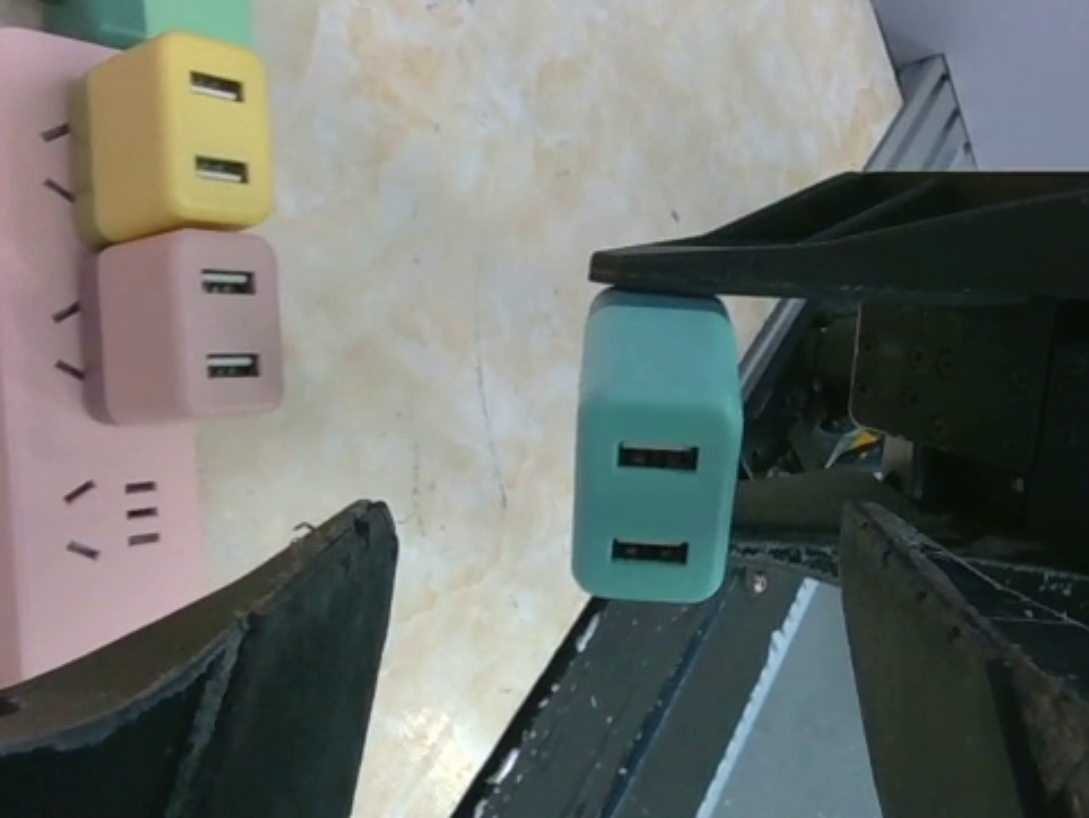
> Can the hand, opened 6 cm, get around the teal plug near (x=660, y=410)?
yes
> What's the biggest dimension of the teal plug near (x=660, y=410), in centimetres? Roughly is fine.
5 cm
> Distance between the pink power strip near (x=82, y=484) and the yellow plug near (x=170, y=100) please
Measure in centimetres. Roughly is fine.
9 cm
